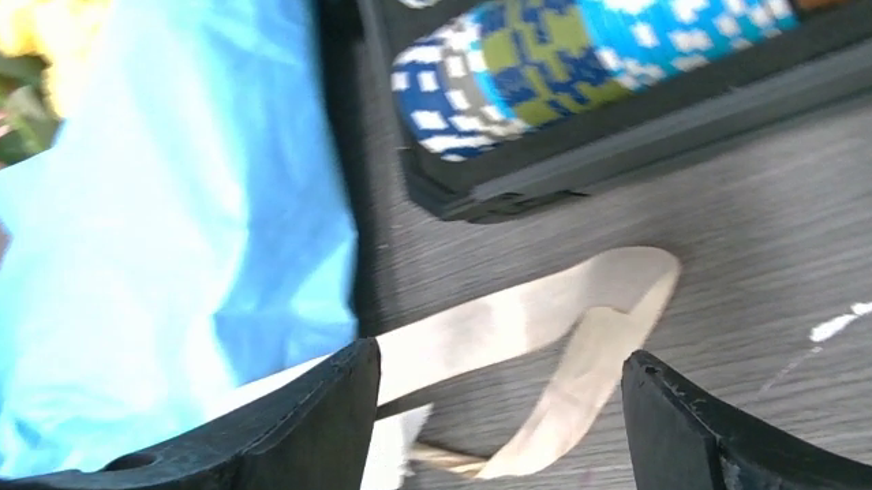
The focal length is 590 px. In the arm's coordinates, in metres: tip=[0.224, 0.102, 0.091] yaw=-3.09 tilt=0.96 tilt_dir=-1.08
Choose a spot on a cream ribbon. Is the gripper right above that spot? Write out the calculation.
Cream ribbon: at (605, 298)
Spot straight below the gripper: (614, 332)
Offset right in the image ≈ -0.003 m
Offset up in the image ≈ 0.013 m
Image right, in the arm's axes = (cos(yaw), sin(yaw)) = (cos(-3.09), sin(-3.09)) = (-0.999, -0.052)
Image up, in the arm's axes = (-sin(yaw), cos(yaw)) = (0.052, -0.999)
Move = offset right × image right + offset up × image up = -0.003 × (-0.999, -0.052) + 0.013 × (0.052, -0.999) = (0.004, -0.013) m
New position = tip + move = (0.224, 0.102) + (0.004, -0.013) = (0.228, 0.089) m
Length of the move = √(0.004² + (-0.013)²) = 0.014 m
Lined up (within 0.02 m)? 0.014 < 0.02, so yes
